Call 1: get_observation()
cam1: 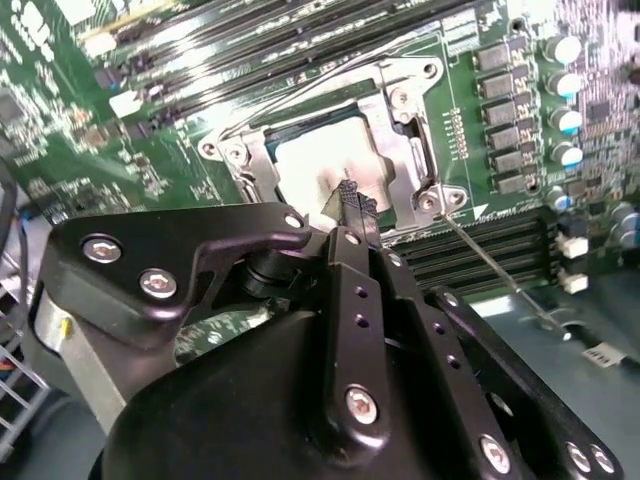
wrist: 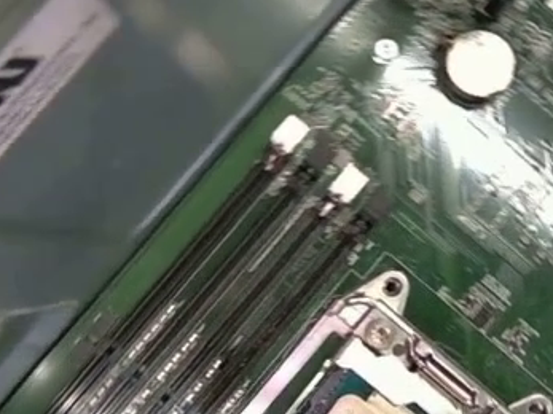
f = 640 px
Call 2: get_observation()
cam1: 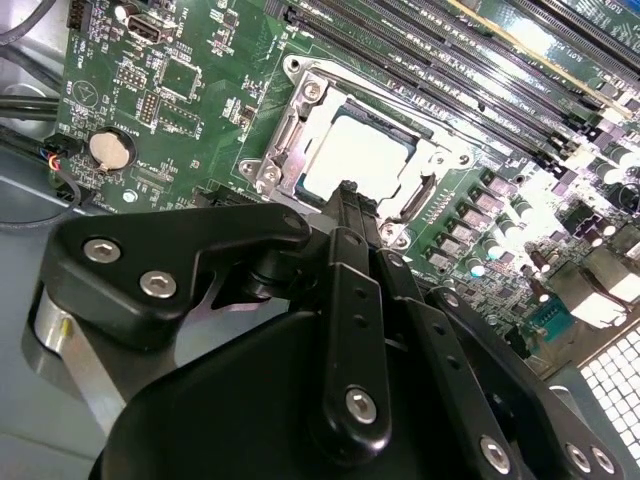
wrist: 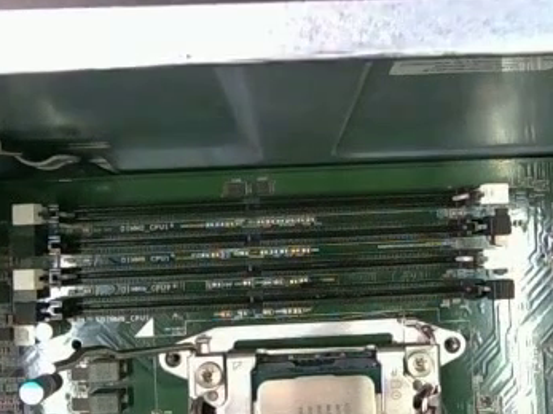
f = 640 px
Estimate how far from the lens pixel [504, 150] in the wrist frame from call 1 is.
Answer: 18.5 centimeters
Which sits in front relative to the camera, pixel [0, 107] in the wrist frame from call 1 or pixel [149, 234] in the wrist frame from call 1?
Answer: pixel [0, 107] in the wrist frame from call 1
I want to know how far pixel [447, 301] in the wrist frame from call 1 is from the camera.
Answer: 18.2 centimeters
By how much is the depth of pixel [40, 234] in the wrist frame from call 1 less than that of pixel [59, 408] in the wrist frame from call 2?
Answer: 9.4 centimeters
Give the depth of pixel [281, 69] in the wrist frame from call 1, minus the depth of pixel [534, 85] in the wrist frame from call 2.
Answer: 5.8 centimeters
